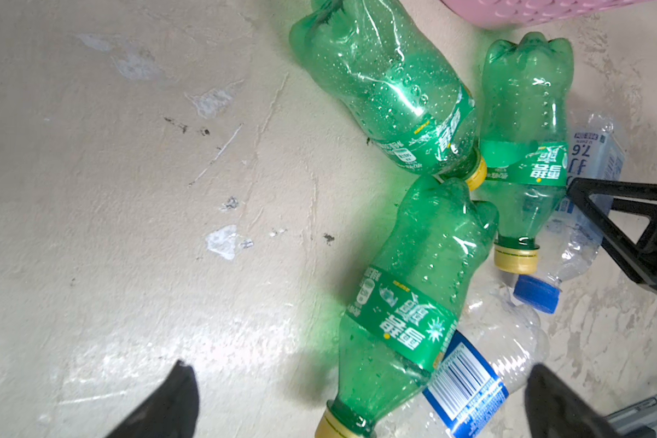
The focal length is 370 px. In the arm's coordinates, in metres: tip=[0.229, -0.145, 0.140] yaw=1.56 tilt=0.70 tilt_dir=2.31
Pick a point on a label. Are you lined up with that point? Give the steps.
Label: pixel (390, 309)
Where the gripper would land if lowered straight down: (235, 268)
Error right in the picture ≈ 0.069 m
Error up in the picture ≈ -0.020 m
Picture right, in the arm's axes = (cos(yaw), sin(yaw)) = (cos(1.56), sin(1.56)) = (0.011, 1.000)
Picture up, in the arm's axes = (-sin(yaw), cos(yaw)) = (-1.000, 0.011)
Move = error right × picture right + error up × picture up = 0.069 × (0.011, 1.000) + (-0.020) × (-1.000, 0.011) = (0.021, 0.069) m
Goal = tip + move = (0.229, -0.145) + (0.021, 0.069) = (0.250, -0.076) m
Length of the move = √(0.021² + 0.069²) = 0.072 m
Lined up (within 0.02 m)? 0.072 ≥ 0.02, so no
